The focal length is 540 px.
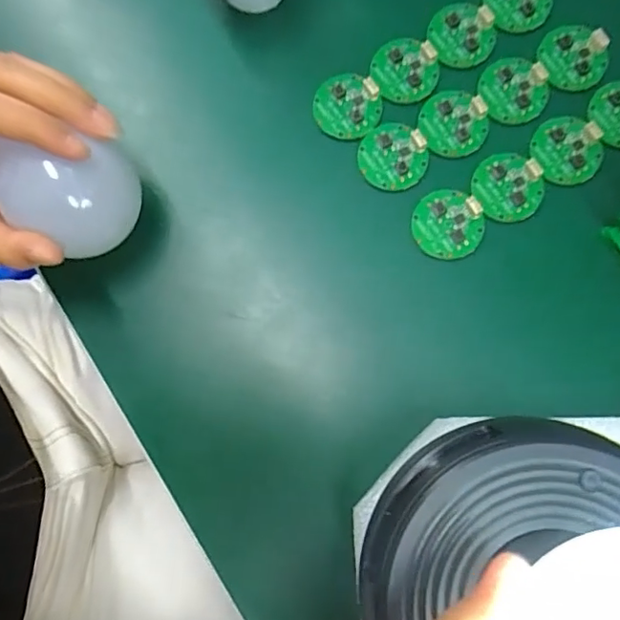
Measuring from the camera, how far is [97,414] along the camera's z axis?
435mm

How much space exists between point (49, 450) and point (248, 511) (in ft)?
0.537

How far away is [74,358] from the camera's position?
0.433 metres

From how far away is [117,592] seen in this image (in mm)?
397

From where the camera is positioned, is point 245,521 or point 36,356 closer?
point 245,521

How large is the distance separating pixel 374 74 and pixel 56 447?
1.093 ft

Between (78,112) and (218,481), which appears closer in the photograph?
(78,112)

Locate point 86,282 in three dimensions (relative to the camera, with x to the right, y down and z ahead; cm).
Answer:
(-11.4, -1.4, 28.0)

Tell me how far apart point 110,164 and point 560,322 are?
0.749ft

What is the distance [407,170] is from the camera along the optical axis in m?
0.277

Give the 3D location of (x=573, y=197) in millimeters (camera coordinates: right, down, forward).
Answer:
(132, -56, 271)

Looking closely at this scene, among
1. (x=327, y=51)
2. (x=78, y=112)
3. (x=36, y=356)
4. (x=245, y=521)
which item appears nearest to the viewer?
(x=78, y=112)

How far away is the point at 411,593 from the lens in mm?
167

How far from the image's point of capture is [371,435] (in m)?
0.328

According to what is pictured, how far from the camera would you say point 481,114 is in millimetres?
279

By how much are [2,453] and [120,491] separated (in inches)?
8.75

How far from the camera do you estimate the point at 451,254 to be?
0.885 feet

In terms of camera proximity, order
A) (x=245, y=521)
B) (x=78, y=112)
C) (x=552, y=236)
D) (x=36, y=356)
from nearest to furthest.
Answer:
(x=78, y=112) → (x=552, y=236) → (x=245, y=521) → (x=36, y=356)

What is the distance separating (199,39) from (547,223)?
21.7 centimetres

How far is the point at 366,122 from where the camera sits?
28.3 centimetres

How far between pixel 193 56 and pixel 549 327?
0.251 m

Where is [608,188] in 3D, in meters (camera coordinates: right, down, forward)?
(0.149, -0.060, 0.271)

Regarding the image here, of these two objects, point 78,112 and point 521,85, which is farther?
point 521,85
